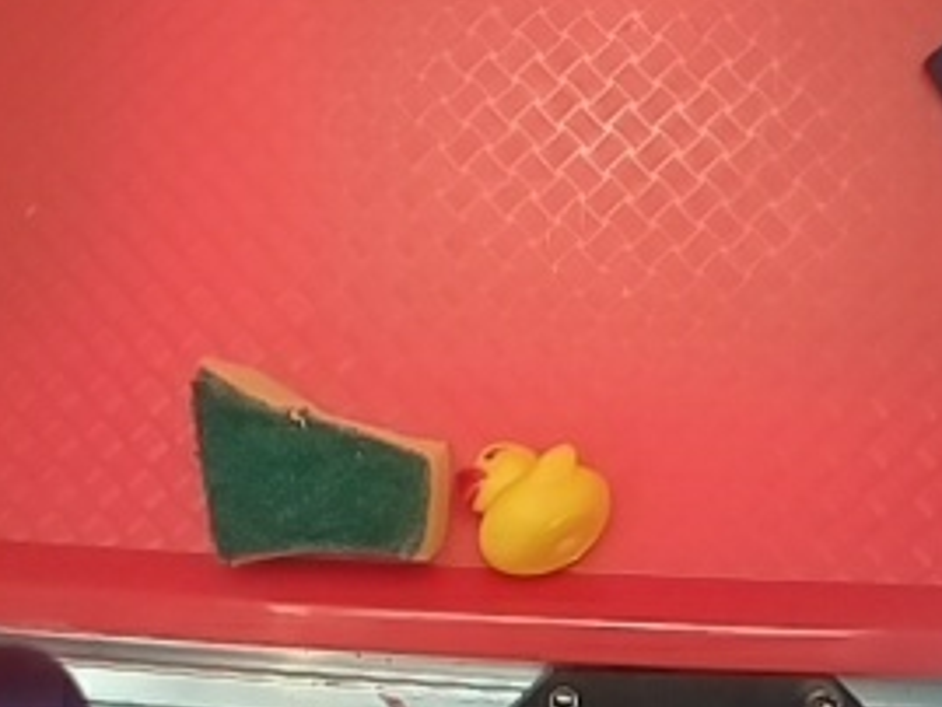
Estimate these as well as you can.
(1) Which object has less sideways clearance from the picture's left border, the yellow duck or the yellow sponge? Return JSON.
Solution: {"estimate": "the yellow sponge"}
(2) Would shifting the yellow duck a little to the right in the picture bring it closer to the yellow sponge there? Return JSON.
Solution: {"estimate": "no"}
